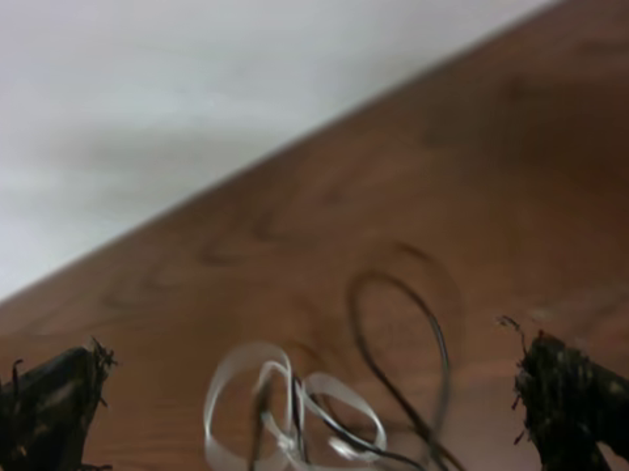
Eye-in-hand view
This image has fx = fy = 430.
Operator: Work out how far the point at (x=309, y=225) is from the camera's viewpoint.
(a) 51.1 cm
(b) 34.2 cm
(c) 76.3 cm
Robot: (a)
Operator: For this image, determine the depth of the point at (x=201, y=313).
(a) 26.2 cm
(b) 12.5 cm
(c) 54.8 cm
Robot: (c)
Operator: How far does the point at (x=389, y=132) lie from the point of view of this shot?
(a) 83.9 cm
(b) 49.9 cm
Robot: (b)
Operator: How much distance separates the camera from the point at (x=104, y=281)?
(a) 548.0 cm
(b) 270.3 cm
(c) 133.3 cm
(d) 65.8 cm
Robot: (d)
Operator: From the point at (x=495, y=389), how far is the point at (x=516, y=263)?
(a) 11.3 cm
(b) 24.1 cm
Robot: (a)
